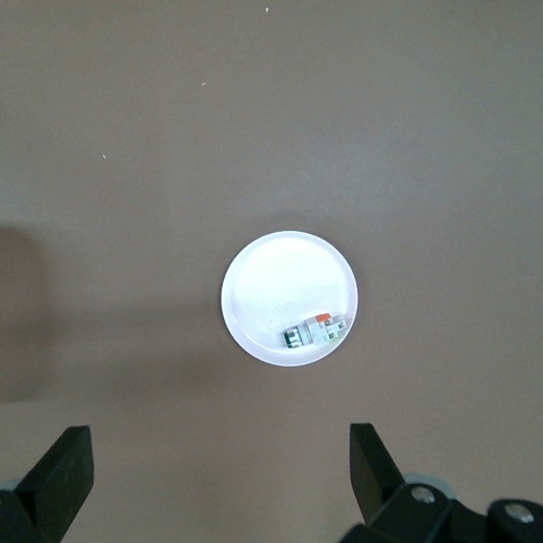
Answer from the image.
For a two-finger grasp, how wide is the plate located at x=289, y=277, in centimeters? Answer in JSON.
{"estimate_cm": 18.4}
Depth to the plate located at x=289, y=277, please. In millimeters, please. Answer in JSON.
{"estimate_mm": 604}
